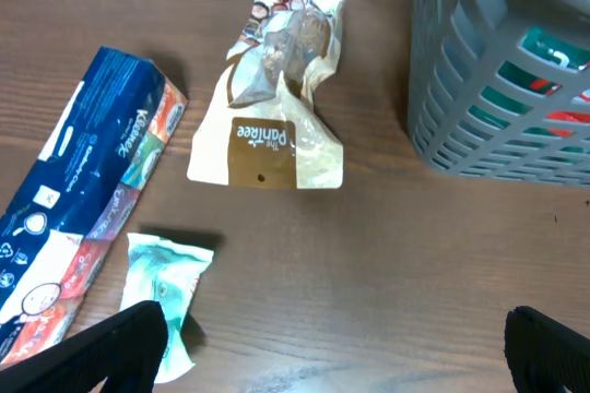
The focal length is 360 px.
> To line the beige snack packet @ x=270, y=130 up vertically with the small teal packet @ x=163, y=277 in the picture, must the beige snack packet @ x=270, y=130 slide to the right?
no
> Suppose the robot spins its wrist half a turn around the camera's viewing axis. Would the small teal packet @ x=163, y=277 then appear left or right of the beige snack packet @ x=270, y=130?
right
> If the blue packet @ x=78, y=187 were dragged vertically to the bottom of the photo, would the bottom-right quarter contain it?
no
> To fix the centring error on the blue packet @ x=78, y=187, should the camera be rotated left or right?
left
